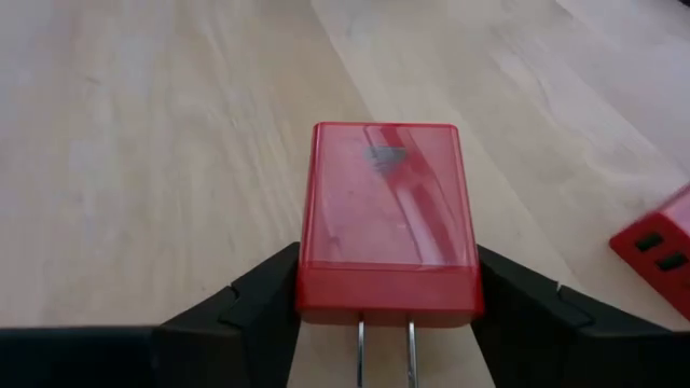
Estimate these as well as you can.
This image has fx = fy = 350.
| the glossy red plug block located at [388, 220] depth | 9.0 cm |
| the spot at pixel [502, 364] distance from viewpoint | 7.9 cm |
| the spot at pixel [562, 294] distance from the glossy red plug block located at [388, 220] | 4.1 cm |
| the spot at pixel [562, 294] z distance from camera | 6.9 cm |
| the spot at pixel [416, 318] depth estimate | 8.6 cm |
